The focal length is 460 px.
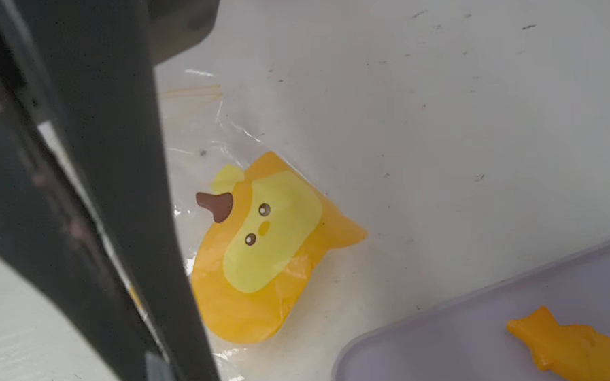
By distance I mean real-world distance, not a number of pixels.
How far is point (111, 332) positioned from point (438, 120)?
15.62 inches

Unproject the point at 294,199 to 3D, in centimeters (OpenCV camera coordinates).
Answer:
(-0.9, 0.6, 30.1)

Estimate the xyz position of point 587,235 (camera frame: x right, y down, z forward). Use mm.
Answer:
(192, 36, 387)

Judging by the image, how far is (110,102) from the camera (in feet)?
0.213

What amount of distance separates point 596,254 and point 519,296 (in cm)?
6.9

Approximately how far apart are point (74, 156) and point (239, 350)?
244mm

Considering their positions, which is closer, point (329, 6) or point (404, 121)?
point (404, 121)

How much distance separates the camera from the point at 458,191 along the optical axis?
0.394 m

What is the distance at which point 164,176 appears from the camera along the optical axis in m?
0.072

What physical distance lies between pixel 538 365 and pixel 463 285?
0.062 m

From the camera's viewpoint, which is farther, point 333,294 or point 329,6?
point 329,6

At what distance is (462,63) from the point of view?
0.485 meters

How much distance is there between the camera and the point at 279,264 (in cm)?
27.5

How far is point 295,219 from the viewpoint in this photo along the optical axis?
0.291 meters

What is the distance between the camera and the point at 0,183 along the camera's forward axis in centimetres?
5.9

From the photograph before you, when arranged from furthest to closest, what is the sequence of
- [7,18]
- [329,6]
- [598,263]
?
[329,6] > [598,263] > [7,18]

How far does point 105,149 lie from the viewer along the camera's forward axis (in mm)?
65

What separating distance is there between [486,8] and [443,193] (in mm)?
229

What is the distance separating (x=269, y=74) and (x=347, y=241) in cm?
19.5

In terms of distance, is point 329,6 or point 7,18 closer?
point 7,18

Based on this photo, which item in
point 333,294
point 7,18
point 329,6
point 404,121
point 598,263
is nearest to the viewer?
point 7,18

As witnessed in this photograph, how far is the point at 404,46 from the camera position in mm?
490

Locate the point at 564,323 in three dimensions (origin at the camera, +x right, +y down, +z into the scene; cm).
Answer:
(16.1, 8.4, 33.9)
